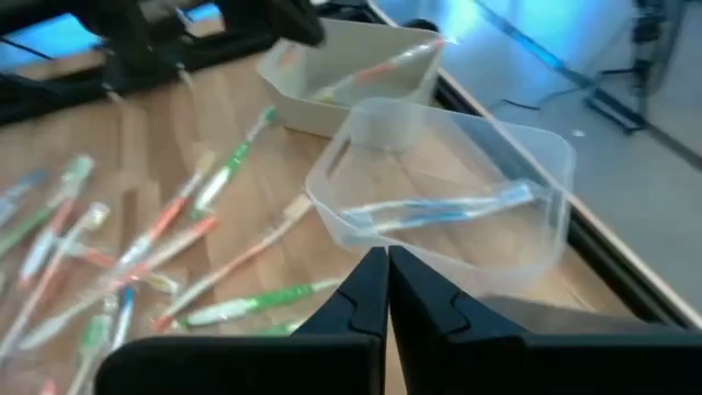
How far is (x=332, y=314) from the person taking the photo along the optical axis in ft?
0.209

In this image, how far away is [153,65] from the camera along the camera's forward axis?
0.530 metres

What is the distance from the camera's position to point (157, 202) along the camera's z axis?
39.9 cm

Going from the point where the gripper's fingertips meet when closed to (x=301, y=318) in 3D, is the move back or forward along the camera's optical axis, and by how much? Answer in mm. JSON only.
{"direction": "forward", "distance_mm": 192}

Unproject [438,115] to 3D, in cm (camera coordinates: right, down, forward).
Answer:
(7.6, -7.7, 33.8)

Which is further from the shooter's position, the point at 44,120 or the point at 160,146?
the point at 44,120

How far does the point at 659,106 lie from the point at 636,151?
0.358 metres

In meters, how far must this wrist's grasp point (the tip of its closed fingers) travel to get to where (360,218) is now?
0.237

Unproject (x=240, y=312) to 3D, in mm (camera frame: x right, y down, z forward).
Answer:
(-101, 100, 306)

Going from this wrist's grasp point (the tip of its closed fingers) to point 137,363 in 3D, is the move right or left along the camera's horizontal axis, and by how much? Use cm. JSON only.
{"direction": "left", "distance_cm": 3.2}

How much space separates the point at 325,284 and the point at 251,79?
0.362 meters

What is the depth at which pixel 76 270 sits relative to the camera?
1.146 ft

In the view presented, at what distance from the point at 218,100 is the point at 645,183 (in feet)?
5.185

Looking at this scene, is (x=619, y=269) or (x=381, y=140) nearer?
(x=619, y=269)

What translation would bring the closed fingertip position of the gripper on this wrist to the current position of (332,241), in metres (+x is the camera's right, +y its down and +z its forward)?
(-0.035, 0.026, 0.240)

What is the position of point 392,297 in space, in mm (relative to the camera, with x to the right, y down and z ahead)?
(9, 25, 88)

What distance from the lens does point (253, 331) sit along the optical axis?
297 millimetres

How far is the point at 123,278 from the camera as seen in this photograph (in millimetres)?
332

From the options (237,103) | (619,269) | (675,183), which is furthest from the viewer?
(675,183)

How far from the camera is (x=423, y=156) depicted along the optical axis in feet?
1.341

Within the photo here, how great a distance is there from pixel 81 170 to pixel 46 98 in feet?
0.604

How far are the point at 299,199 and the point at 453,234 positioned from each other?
0.532 ft

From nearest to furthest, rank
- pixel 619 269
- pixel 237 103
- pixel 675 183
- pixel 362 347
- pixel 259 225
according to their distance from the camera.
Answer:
pixel 362 347, pixel 619 269, pixel 259 225, pixel 237 103, pixel 675 183

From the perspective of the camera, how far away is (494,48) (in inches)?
81.09

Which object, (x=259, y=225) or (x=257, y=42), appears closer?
(x=259, y=225)

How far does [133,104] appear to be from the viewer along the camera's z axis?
0.523 meters

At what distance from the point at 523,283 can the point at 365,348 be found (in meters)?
0.300
